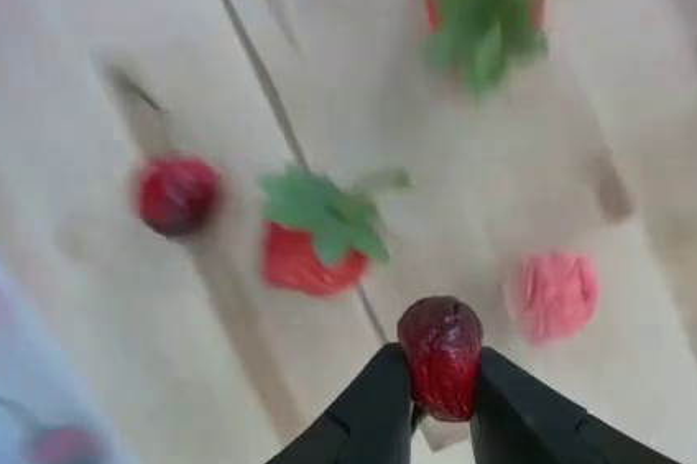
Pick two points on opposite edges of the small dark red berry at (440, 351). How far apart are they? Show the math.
Physical size ≈ 2.6 cm
Edge pixels: (440, 296), (440, 420)
Size in pixels = 420 − 296 = 124 px
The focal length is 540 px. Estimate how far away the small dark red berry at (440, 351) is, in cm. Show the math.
Depth = focal length × physical size ÷ size in pixels = 540 × 2.6 ÷ 124 = 11.3 cm
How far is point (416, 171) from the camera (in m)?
0.16
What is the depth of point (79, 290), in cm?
17.2
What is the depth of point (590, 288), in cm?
14.4
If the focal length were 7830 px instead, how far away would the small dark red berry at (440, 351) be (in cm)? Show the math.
Depth = focal length × physical size ÷ size in pixels = 7830 × 2.6 ÷ 124 = 164.2 cm
